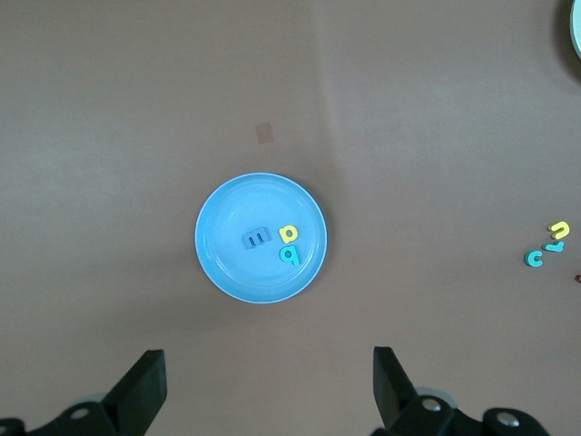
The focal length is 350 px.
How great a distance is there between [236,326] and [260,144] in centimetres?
29.1

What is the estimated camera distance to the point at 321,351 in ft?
1.869

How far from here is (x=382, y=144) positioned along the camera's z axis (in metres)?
0.529

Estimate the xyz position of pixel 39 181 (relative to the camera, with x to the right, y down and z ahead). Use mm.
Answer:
(-401, -64, 550)

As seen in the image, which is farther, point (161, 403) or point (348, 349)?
point (348, 349)

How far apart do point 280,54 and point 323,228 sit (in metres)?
0.266

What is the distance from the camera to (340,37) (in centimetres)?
51.2

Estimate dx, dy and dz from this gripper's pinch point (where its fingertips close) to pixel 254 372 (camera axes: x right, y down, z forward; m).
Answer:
(-0.053, 0.186, 0.413)

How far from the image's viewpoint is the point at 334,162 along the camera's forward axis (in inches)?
21.02

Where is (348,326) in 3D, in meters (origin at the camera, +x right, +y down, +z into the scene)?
(0.088, 0.168, 0.564)

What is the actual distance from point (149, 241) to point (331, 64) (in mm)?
389

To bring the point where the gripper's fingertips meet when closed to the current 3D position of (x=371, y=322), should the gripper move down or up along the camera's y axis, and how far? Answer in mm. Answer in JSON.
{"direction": "down", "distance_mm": 99}

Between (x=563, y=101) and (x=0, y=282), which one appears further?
(x=0, y=282)

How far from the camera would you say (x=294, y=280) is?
545mm

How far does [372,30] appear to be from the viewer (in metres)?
0.510

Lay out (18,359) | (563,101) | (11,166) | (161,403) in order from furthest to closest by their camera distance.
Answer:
(18,359), (11,166), (563,101), (161,403)

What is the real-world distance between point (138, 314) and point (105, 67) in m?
0.388

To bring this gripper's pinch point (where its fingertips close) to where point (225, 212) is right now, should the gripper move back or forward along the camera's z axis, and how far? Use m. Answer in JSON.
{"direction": "forward", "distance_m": 0.375}

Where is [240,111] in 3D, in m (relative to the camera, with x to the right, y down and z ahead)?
(-0.080, -0.167, 0.529)

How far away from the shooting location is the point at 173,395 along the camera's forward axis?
1.924 feet

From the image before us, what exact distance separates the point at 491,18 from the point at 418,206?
0.289 m

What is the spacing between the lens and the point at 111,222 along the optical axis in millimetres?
555

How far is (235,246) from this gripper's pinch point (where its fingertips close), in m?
0.392

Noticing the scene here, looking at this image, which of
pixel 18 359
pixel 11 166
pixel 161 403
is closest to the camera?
pixel 161 403

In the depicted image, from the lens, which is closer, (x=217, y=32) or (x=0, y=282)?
(x=217, y=32)

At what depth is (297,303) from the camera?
0.562 m

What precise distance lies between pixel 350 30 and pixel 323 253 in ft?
1.083
